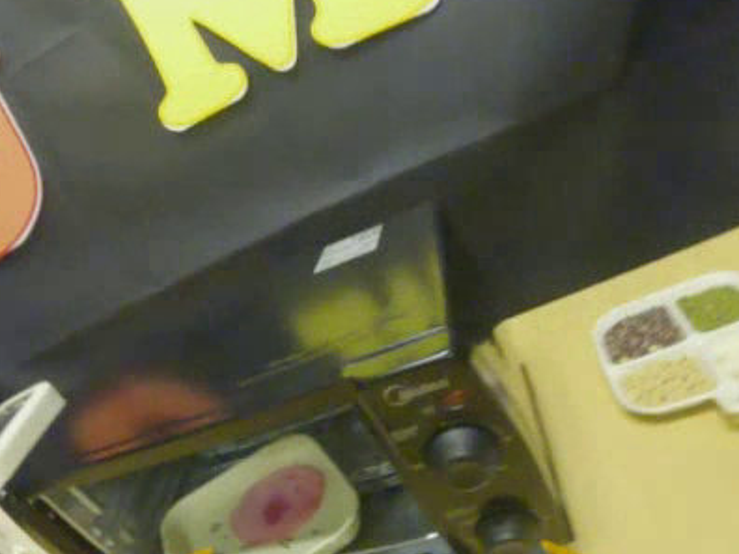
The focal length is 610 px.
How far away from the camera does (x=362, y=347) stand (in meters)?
0.301

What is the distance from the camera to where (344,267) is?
1.441ft

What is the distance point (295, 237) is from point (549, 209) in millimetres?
299

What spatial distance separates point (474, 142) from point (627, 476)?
43.5cm

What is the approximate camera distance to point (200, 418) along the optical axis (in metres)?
0.309

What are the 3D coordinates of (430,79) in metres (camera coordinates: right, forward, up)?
(0.066, 0.624, 0.248)

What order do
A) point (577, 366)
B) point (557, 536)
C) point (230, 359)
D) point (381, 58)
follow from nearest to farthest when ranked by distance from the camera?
point (557, 536) < point (230, 359) < point (577, 366) < point (381, 58)

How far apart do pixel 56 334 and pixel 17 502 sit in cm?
48.6

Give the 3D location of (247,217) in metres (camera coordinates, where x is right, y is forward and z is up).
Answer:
(-0.145, 0.697, 0.082)

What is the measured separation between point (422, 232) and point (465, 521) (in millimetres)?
228

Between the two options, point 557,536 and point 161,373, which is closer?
point 557,536

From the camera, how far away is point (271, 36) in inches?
24.50

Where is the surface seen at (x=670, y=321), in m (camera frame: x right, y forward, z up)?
(0.263, 0.473, -0.039)

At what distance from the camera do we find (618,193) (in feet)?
2.130

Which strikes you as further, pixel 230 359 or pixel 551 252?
pixel 551 252

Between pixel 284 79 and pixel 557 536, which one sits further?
pixel 284 79

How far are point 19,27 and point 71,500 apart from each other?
2.164ft

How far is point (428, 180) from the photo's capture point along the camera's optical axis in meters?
0.667

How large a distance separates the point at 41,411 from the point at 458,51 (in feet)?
2.130

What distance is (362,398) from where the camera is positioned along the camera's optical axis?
0.903 feet

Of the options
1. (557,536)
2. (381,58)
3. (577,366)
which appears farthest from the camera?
(381,58)

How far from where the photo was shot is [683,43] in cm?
57.2

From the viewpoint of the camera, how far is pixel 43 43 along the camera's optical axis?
24.69 inches
